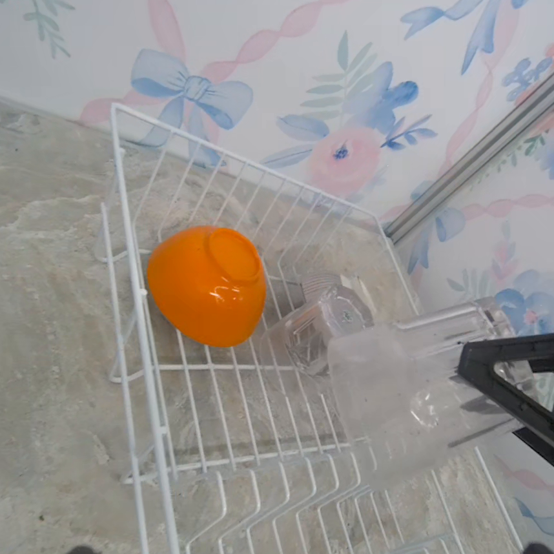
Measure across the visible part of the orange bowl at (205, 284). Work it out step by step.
Real span ≈ 9.6 cm
Edge pixels: (198, 342), (214, 226)
Span in the image = √((214 − 198)² + (342 − 226)²) = 117 px
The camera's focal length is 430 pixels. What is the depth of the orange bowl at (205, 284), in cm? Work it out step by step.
Depth = focal length × real span ÷ span in the image = 430 × 9.6 ÷ 117 = 35.3 cm
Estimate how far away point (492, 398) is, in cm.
19.5
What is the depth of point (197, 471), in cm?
34.9
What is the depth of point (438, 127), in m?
0.716
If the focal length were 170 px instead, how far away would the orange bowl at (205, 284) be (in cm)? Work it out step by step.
Depth = focal length × real span ÷ span in the image = 170 × 9.6 ÷ 117 = 13.9 cm
